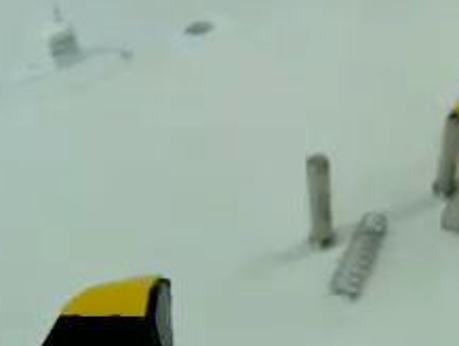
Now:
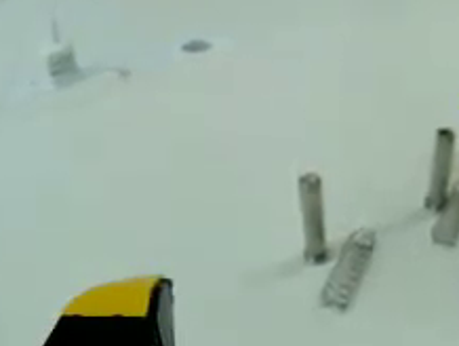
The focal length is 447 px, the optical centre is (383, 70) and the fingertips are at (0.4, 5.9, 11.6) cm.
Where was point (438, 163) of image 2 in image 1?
[448, 148]
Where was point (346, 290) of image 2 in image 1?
[357, 278]
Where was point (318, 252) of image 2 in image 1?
[325, 236]
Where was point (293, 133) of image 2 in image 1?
[296, 120]
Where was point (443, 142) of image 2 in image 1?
[452, 126]
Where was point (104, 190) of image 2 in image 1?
[104, 176]
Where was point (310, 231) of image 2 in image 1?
[317, 215]
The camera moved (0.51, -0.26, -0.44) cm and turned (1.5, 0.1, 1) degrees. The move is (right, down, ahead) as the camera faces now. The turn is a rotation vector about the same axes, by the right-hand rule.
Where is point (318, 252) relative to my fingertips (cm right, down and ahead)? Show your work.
Match in image 1: (325, 236)
Lens distortion: too large to triangulate
Depth by eye ≈ 23.6 cm
Right of the camera ≈ -3.6 cm
Down from the camera ≈ 10.3 cm
From the fingertips = (right, down, depth) - fingertips = (-3.6, 10.3, 23.6) - (0.4, 5.9, 11.6) = (-4.0, 4.4, 12.0) cm
Is that point where the fingertips would close? no
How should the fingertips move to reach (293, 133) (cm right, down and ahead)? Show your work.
Match in image 1: (296, 120)
Lens distortion: small
Corrected for the turn = (296, 120) rotated by (-1.5, -0.1, -1) degrees = (296, 133)
Parallax in x = 296 - 293 = 3 px, too small to triangulate
Depth by eye ≈ 35.8 cm
Right of the camera ≈ -7.3 cm
Down from the camera ≈ 5.2 cm
From the fingertips = (right, down, depth) - fingertips = (-7.3, 5.2, 35.8) - (0.4, 5.9, 11.6) = (-7.7, -0.7, 24.2) cm
Is that point where the fingertips would close? no
